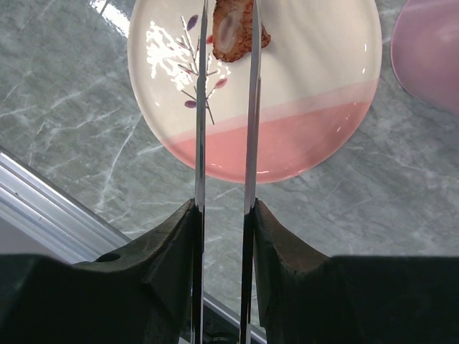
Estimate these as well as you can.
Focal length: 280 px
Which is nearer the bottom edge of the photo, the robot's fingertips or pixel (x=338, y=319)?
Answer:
pixel (x=338, y=319)
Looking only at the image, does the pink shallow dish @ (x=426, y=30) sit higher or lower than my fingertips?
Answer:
higher
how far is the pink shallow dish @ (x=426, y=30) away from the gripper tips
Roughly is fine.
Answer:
18 cm
